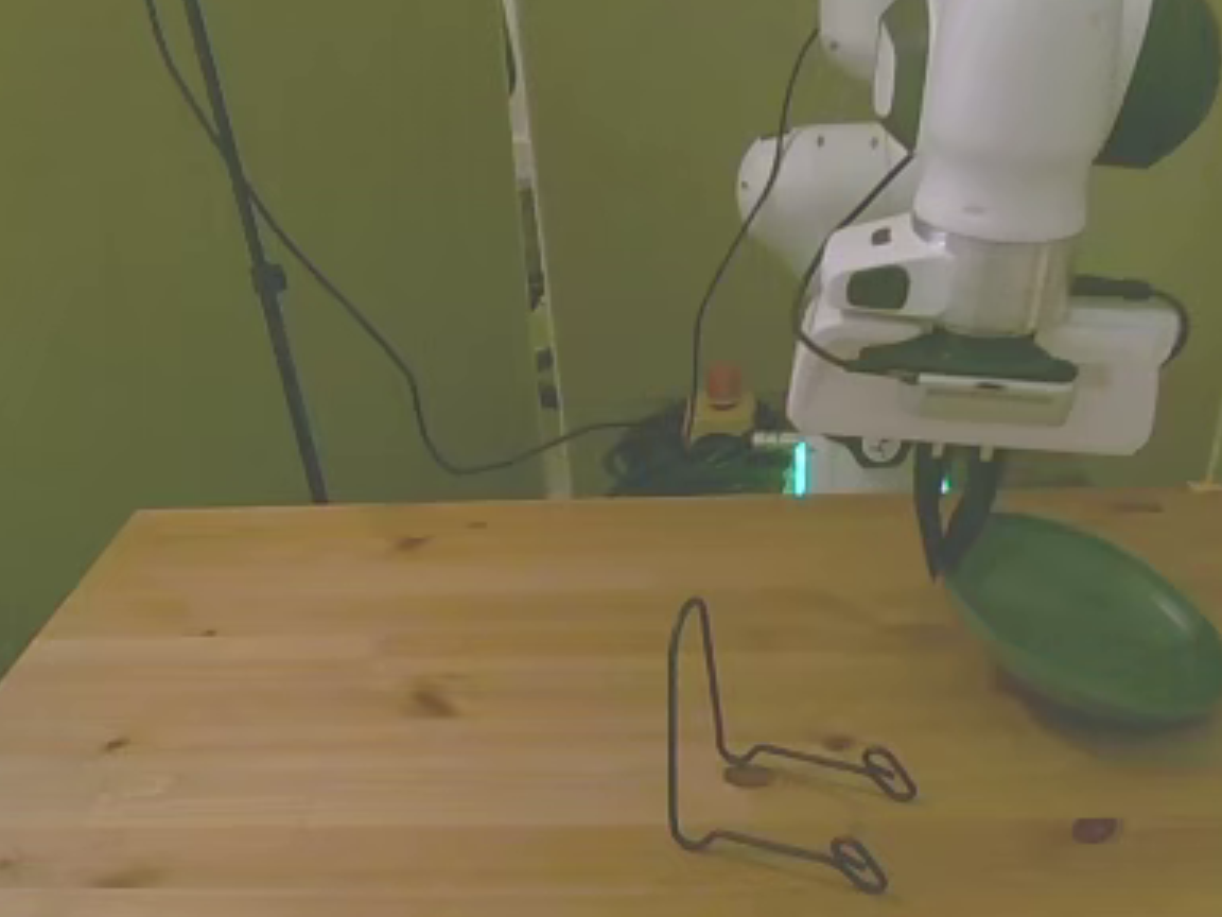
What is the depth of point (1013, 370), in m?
0.655
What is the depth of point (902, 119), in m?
0.624
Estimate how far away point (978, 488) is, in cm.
70.3
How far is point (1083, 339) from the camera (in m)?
0.638
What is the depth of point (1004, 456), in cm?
69.0
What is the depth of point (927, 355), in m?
0.655
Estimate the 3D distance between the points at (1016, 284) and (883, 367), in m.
0.088
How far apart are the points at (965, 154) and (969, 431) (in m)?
0.155
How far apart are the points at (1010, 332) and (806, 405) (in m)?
0.116
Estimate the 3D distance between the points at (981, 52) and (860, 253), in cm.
11.8
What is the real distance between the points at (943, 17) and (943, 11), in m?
0.004
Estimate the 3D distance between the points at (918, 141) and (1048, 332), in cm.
11.8
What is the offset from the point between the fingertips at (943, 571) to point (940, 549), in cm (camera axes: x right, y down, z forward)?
-0.6, -1.3, -2.2
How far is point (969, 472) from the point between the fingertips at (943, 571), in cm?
7.7
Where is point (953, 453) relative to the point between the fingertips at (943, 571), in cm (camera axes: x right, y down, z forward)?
-0.7, -6.5, -5.9
